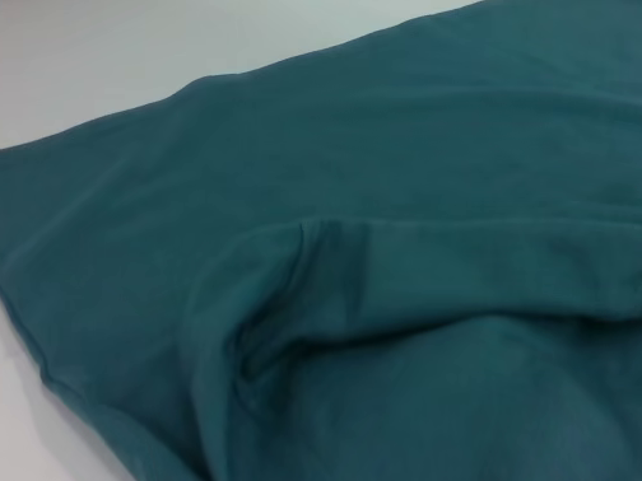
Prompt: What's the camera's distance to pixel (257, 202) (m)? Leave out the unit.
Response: 0.408

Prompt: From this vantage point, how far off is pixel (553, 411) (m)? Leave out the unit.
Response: 0.270

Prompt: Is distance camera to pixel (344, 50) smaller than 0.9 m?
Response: Yes

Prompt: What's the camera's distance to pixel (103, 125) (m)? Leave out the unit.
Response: 0.503

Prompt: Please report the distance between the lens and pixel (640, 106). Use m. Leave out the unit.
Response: 0.454

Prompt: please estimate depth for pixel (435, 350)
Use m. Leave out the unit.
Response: 0.301

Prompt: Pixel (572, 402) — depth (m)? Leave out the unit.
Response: 0.273

